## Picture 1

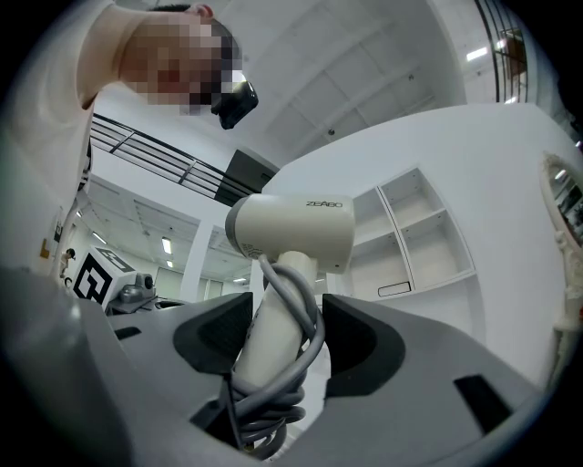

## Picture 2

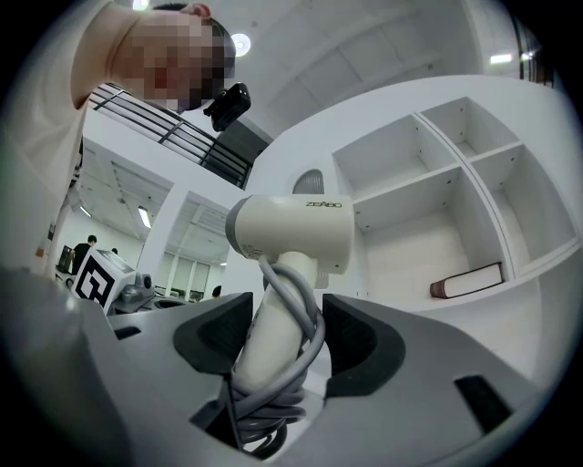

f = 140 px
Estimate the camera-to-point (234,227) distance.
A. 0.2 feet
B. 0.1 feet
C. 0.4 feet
C
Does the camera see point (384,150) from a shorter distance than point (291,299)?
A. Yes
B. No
B
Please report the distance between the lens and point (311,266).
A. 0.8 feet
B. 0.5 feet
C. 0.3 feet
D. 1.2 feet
C
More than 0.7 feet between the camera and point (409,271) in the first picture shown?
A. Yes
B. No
A
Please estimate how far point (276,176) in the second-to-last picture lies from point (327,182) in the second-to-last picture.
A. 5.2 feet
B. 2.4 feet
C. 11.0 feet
A
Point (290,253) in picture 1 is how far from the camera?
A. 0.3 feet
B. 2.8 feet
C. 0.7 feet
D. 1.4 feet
A
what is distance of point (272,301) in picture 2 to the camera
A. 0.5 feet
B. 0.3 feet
B
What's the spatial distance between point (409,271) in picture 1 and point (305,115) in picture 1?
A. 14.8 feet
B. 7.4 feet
A
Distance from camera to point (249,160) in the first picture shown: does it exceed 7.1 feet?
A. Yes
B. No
A
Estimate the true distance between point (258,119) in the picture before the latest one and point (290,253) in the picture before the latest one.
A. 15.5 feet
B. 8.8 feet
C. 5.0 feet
A
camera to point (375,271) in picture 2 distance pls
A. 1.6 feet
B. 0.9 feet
A
